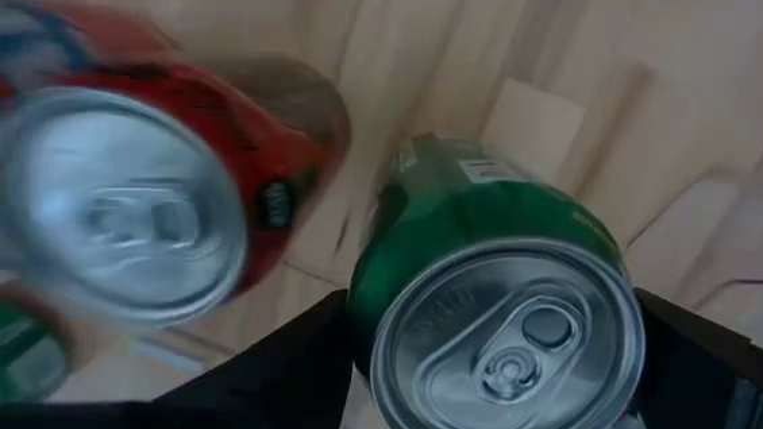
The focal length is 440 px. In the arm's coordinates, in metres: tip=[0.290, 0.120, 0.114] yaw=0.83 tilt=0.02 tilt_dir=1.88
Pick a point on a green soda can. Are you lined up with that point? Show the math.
Green soda can: pixel (493, 327)
Where the gripper would land: (475, 312)
Error right in the picture ≈ 0.001 m
Error up in the picture ≈ 0.009 m, after correcting for the viewing angle (in raw pixels, the point is below the landing spot)
Picture right, in the arm's axes = (cos(yaw), sin(yaw)) = (cos(0.83), sin(0.83)) = (0.675, 0.738)
Picture up, in the arm's axes = (-sin(yaw), cos(yaw)) = (-0.738, 0.675)
Move = error right × picture right + error up × picture up = 0.001 × (0.675, 0.738) + 0.009 × (-0.738, 0.675) = (-0.006, 0.007) m
Target = tip + move = (0.290, 0.120) + (-0.006, 0.007) = (0.284, 0.127) m
Distance to move = √((-0.006)² + 0.007²) = 0.009 m
Lined up (within 0.02 m)? 0.009 < 0.02, so yes
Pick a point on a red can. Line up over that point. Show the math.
Red can: pixel (149, 190)
Where the gripper would land: (475, 312)
Error right in the picture ≈ -0.071 m
Error up in the picture ≈ 0.034 m
Picture right, in the arm's axes = (cos(yaw), sin(yaw)) = (cos(0.83), sin(0.83)) = (0.675, 0.738)
Picture up, in the arm's axes = (-sin(yaw), cos(yaw)) = (-0.738, 0.675)
Move = error right × picture right + error up × picture up = -0.071 × (0.675, 0.738) + 0.034 × (-0.738, 0.675) = (-0.073, -0.029) m
Target = tip + move = (0.290, 0.120) + (-0.073, -0.029) = (0.217, 0.091) m
Distance to move = √((-0.073)² + (-0.029)²) = 0.079 m
Lined up before the move (within 0.02 m)? 0.079 ≥ 0.02, so no
